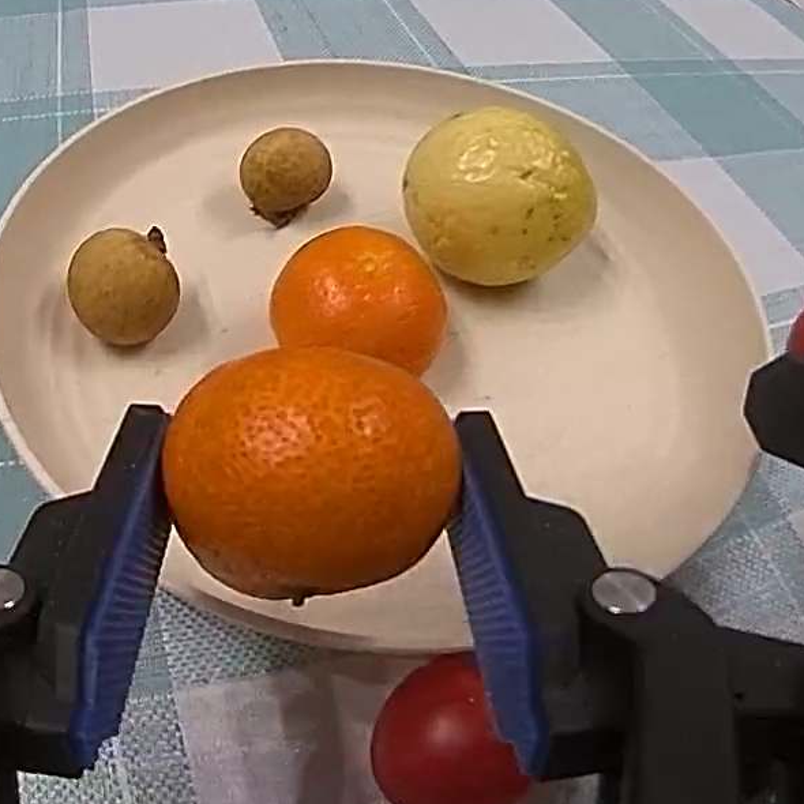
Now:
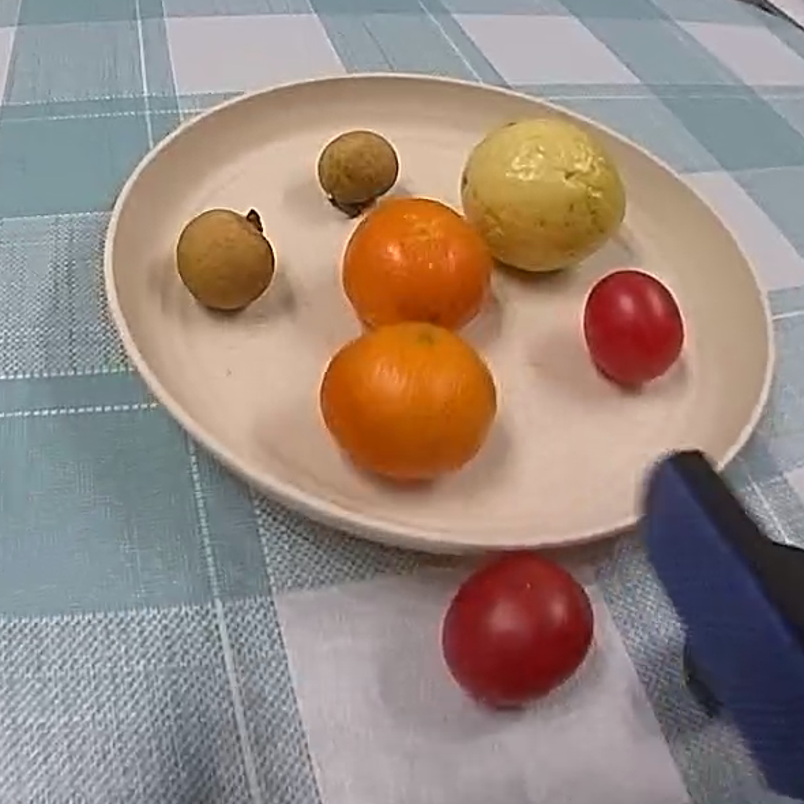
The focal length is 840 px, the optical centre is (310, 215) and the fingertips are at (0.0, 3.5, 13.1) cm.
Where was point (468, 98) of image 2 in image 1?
[414, 85]
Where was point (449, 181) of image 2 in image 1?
[389, 183]
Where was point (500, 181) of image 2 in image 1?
[445, 184]
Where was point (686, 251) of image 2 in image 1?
[667, 253]
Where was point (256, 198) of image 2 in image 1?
[164, 210]
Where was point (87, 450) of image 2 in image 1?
out of view
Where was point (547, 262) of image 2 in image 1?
[504, 275]
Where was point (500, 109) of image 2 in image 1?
[450, 97]
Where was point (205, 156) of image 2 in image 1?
[110, 161]
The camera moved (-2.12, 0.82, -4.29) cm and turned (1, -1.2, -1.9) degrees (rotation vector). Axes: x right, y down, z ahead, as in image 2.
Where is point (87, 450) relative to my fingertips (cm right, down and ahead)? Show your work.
Same point in image 1: out of view, so can't triangulate
Depth: about 24.1 cm
Right of the camera: about -6.7 cm
Down from the camera: about 7.1 cm
From the fingertips = (right, down, depth) - fingertips = (-6.7, 7.1, 24.1) - (0.0, 3.5, 13.1) = (-6.7, 3.6, 11.0) cm
Would the fingertips close on that exact spot? no
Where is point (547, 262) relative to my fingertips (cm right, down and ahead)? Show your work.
Same point in image 1: (504, 275)
Lens distortion: small
With the camera's turn undone = (504, 275) rotated by (-1, 1.2, 1.9) degrees = (521, 297)
Disparity in y = 297 - 262 = 35 px
Pixels from centre = 297 - 215 = 82 px
Depth = (focal length * move down - pixels from centre * move ahead) / disparity = (840 * 0.82 - 82 * (-4.29)) / 35 = (688.8 - (-351.78)) / 35 = 1040.58 / 35 = 29.7 cm
Right of the camera: about 8.6 cm
Down from the camera: about 1.7 cm
From the fingertips = (right, down, depth) - fingertips = (8.6, 1.7, 29.7) - (0.0, 3.5, 13.1) = (8.6, -1.8, 16.6) cm
Would the fingertips close on that exact spot? no
